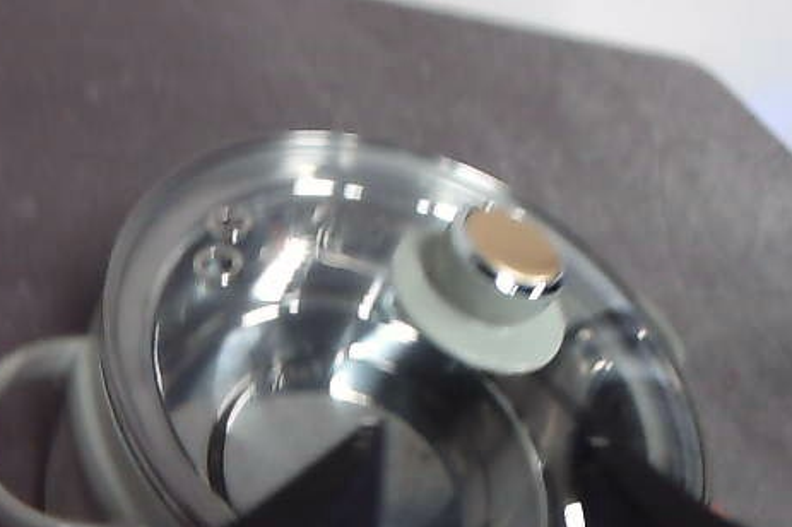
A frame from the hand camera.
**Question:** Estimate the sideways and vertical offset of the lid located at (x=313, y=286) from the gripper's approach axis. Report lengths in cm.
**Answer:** Left 7.8 cm, down 5.5 cm.

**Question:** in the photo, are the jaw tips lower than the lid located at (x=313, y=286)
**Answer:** Yes.

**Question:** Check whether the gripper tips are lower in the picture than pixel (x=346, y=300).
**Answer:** Yes.

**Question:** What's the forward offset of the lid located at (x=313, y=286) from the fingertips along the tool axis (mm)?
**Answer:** ~225 mm.

